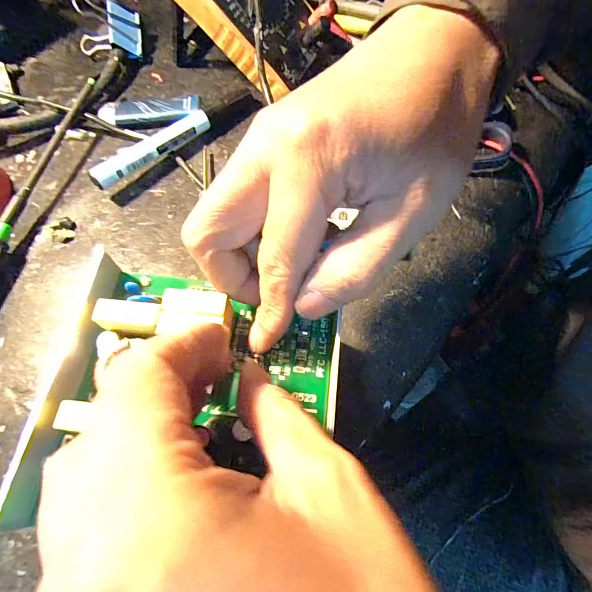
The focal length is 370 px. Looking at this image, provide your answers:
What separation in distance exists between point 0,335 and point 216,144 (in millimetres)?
199

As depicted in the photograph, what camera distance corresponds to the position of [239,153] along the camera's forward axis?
0.426 ft

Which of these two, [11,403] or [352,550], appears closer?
[352,550]

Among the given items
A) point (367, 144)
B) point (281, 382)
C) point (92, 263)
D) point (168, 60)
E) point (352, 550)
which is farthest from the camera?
point (168, 60)

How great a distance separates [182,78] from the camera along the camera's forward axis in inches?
12.85

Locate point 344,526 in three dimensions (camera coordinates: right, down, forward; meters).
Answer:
(0.010, 0.049, 0.079)

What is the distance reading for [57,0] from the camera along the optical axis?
0.386 metres

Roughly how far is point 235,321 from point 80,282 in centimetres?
14.4

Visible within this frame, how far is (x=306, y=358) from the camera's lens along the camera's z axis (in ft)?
0.535

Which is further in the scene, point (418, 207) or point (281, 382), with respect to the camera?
point (281, 382)

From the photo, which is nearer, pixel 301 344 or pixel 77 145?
pixel 301 344

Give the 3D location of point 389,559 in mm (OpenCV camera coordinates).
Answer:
(19, 53, 75)

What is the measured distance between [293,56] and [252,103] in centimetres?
4.7

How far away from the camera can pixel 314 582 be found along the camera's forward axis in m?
0.065

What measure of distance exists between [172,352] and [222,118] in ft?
0.833

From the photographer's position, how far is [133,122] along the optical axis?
0.298 meters

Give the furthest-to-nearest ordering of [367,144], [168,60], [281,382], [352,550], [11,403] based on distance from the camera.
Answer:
[168,60] → [11,403] → [281,382] → [367,144] → [352,550]

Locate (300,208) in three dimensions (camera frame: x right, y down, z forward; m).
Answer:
(0.001, -0.028, 0.118)

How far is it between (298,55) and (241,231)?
225 mm

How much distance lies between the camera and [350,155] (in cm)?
11.0

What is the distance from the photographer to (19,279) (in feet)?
0.820

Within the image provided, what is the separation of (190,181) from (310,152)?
193 millimetres

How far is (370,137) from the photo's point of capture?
0.110 meters
